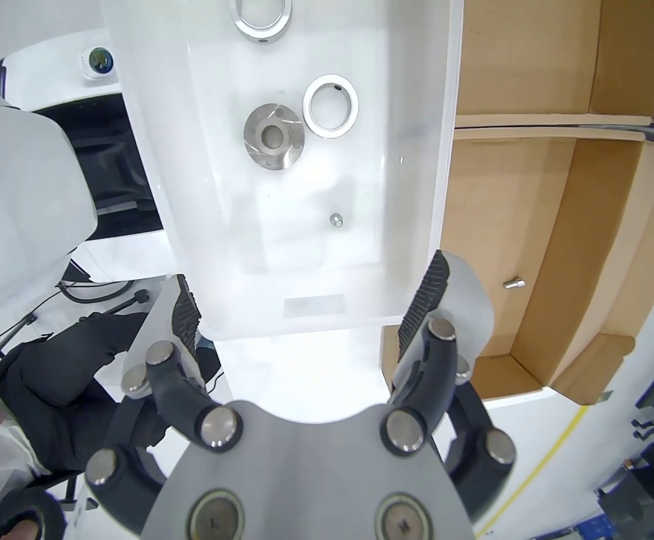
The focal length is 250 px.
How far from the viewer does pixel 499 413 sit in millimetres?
1635

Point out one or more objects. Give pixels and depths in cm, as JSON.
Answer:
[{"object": "small bolt", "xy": [335, 221], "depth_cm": 25.5}, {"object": "grey flange disc", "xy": [273, 137], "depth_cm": 21.4}]

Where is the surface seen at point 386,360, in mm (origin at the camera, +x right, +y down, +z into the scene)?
(100, 138, 338)

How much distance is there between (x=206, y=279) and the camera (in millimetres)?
223

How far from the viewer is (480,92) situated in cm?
21.5

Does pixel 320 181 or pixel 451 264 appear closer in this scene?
pixel 451 264

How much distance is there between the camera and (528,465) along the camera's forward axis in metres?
2.027

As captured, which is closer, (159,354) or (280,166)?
(159,354)

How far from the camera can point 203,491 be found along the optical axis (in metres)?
0.048

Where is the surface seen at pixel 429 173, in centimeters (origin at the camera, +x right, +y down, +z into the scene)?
(8.1, -6.2, 16.8)

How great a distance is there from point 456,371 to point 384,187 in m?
0.212

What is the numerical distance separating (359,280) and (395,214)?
0.083 metres

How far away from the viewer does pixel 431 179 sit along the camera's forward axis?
0.549 feet

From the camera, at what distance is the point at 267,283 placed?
291 mm

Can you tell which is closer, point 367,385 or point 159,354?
point 159,354

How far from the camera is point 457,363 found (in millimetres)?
75

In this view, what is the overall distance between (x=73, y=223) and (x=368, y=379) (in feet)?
1.428

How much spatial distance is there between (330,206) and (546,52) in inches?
10.04
